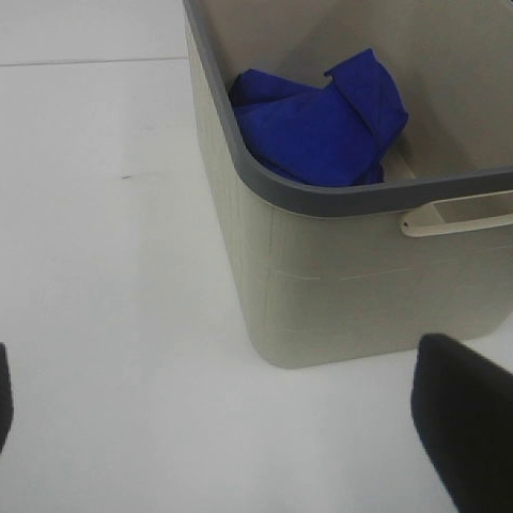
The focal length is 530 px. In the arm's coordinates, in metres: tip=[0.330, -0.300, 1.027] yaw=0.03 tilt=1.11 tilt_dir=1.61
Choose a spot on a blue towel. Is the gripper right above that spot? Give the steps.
Blue towel: pixel (321, 122)
Where the gripper would land: below the image
Error right in the image ≈ 0.109 m
Error up in the image ≈ 0.349 m
Image right, in the arm's axes = (cos(yaw), sin(yaw)) = (cos(0.03), sin(0.03)) = (1.000, 0.030)
Image up, in the arm's axes = (-sin(yaw), cos(yaw)) = (-0.030, 1.000)
Move = error right × image right + error up × image up = 0.109 × (1.000, 0.030) + 0.349 × (-0.030, 1.000) = (0.099, 0.352) m
Target = tip + move = (0.330, -0.300) + (0.099, 0.352) = (0.429, 0.052) m
Length of the move = √(0.099² + 0.352²) = 0.366 m
Lined up (within 0.02 m)? 0.366 ≥ 0.02, so no
